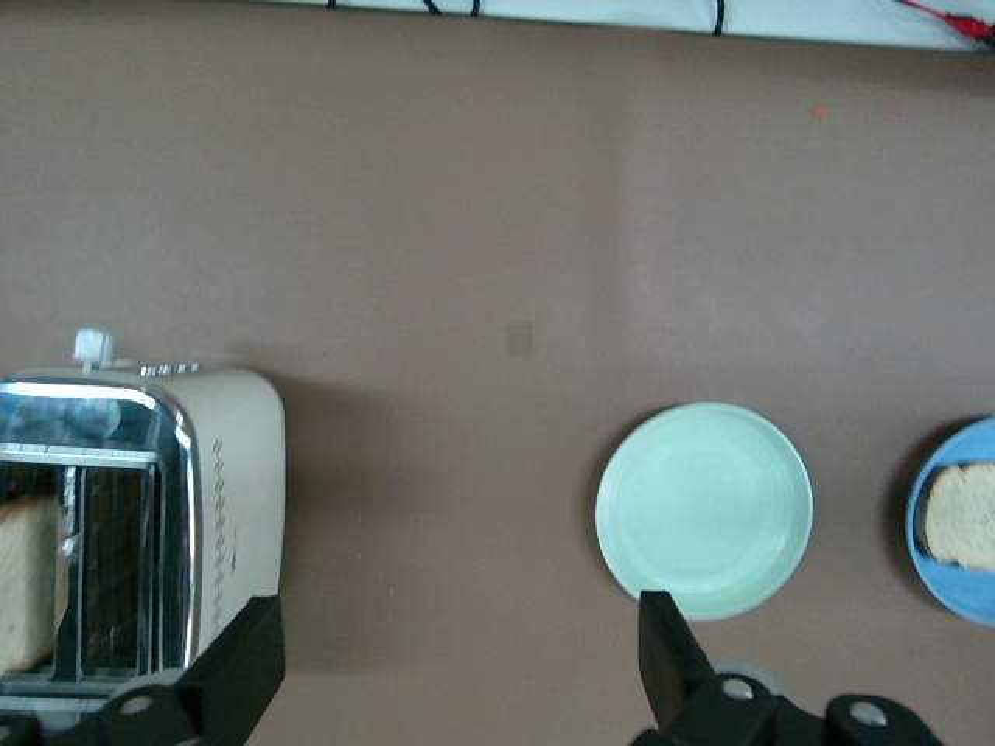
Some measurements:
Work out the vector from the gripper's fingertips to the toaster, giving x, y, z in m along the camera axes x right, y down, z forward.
(-0.206, -0.013, 0.207)
